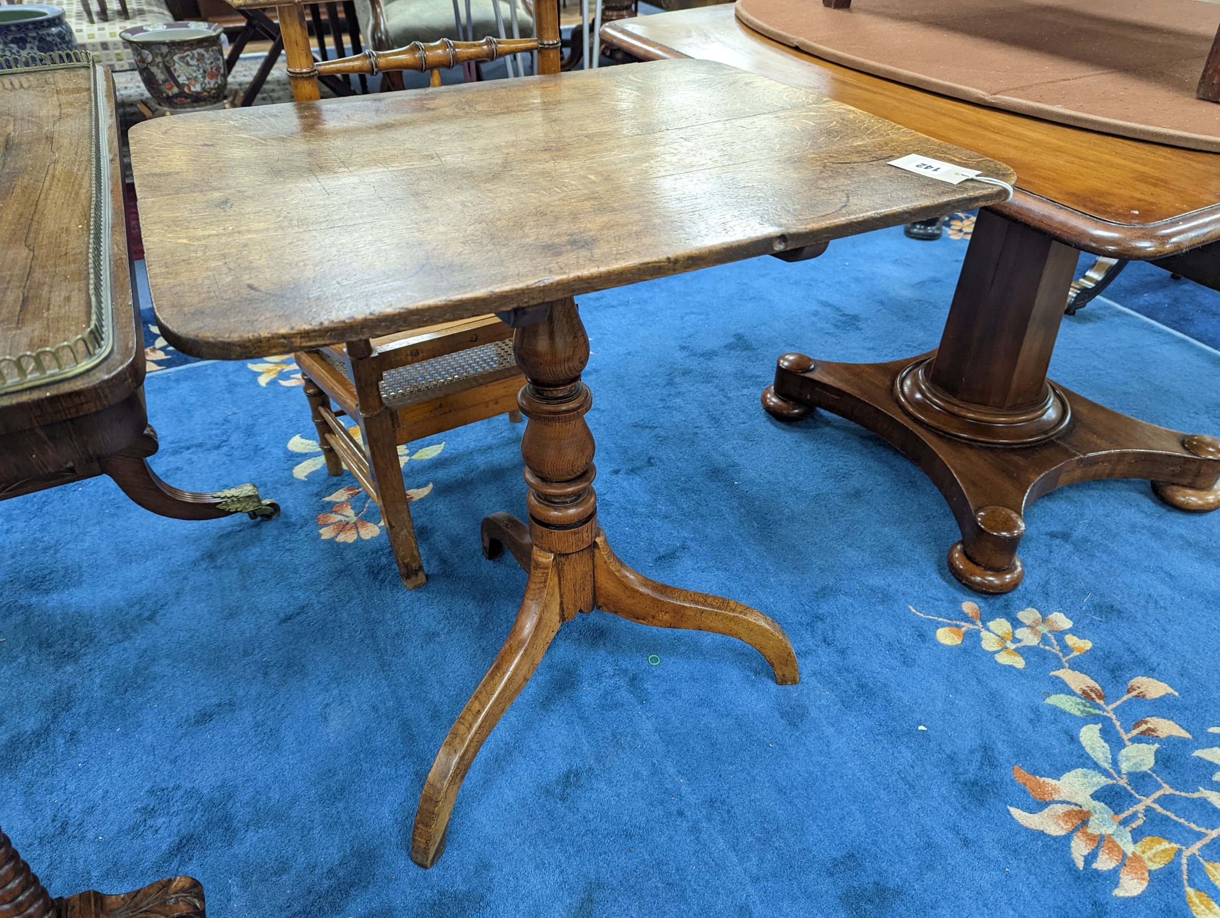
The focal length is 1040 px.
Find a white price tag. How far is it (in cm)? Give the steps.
Position in the image: (935, 168)
Endpoints: (891, 162), (979, 173)
Size in the image = √((979 - 891)² + (173 - 162)²) = 89 px
Real size ≈ 8.1 cm
Distance from the camera = focal length × real size / size in the image = 1040 × 8.1 / 89 = 94.7 cm
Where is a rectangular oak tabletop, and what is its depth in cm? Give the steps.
Position in the image: (503, 200)
Endpoints: (149, 237), (1009, 170)
Size in the image = √((1009 - 149)² + (237 - 170)²) = 863 px
Real size ≈ 75.2 cm
Distance from the camera = focal length × real size / size in the image = 1040 × 75.2 / 863 = 90.6 cm
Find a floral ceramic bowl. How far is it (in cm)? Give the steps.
Position in the image: (179, 62)
Endpoints: (123, 29), (223, 92)
Size in the image = √((223 - 123)² + (92 - 29)²) = 118 px
Real size ≈ 27.6 cm
Distance from the camera = focal length × real size / size in the image = 1040 × 27.6 / 118 = 243.3 cm
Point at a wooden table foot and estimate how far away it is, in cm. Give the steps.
Position in the image: (563, 563)
Endpoints: (431, 866), (572, 305)
Size in the image = √((572 - 431)² + (866 - 305)²) = 578 px
Real size ≈ 64.2 cm
Distance from the camera = focal length × real size / size in the image = 1040 × 64.2 / 578 = 115.5 cm
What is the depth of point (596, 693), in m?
1.273
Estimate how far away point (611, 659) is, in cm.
131.9
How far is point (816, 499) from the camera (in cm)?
158.2
